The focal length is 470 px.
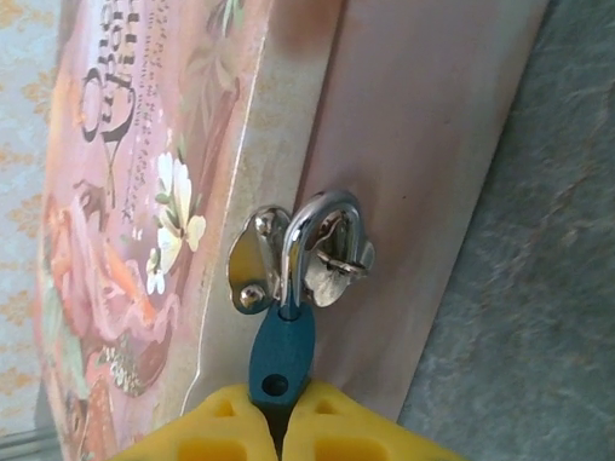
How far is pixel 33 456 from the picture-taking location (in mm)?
712

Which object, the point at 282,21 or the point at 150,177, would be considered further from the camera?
the point at 150,177

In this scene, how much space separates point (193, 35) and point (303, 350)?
0.07 m

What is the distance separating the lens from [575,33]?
0.406 feet

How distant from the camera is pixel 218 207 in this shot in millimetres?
91

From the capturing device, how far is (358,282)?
0.382 ft

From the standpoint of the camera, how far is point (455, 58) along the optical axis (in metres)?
0.11

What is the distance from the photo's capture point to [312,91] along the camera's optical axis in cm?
8.7

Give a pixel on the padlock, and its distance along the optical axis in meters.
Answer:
[281,356], 0.082 meters

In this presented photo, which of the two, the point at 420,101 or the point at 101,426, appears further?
the point at 101,426

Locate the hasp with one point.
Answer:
(254,264)

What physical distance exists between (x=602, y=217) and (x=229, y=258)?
0.300ft

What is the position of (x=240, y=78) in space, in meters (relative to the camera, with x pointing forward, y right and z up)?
(0.086, -0.012, 0.028)

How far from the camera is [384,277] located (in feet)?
0.40

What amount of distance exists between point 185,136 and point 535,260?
9.7 centimetres

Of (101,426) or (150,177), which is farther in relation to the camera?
(101,426)

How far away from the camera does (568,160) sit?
0.12 meters

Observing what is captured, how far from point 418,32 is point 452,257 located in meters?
0.07

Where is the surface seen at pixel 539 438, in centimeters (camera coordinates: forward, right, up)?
(12.8, 6.2, -5.5)
